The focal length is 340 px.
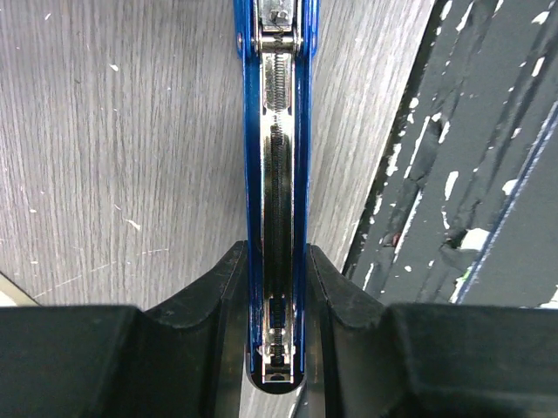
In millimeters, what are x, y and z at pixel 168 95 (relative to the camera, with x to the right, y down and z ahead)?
(-51, -53, 156)

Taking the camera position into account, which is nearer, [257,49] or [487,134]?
[257,49]

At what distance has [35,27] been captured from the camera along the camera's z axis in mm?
149

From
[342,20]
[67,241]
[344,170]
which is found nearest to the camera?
[342,20]

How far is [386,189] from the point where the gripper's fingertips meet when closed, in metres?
0.063

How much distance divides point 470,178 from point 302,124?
3.61 inches

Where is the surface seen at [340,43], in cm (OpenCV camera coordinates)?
(2.6, -7.0, 14.2)

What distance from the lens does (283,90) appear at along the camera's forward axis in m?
0.115

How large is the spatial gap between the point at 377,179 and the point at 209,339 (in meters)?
0.125

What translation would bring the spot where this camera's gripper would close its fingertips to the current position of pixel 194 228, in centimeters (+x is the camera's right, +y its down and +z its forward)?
(-4.3, -0.7, 3.3)

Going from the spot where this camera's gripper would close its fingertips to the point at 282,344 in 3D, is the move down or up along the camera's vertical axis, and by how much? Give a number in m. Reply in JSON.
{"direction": "down", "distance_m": 0.039}

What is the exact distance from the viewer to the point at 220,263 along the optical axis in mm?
114

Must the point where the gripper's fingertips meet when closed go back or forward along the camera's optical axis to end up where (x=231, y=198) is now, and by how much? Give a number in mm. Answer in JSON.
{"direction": "forward", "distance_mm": 25}

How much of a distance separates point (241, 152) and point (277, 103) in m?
0.051

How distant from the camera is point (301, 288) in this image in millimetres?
135

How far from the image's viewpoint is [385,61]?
144 mm

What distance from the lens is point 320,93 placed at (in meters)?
0.151

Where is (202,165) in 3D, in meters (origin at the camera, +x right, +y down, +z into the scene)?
(-0.038, -0.022, 0.168)

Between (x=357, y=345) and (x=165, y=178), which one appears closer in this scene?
(x=357, y=345)

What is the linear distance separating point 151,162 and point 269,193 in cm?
7.7

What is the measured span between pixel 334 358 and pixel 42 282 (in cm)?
21.1

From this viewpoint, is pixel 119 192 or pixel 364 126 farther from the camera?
pixel 119 192

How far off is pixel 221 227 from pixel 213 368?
0.119m

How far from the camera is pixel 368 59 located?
14.4cm

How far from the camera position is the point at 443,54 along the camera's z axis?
141 millimetres

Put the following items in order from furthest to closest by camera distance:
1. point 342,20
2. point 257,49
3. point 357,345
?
point 342,20 → point 257,49 → point 357,345

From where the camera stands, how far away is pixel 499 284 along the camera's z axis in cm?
17.8
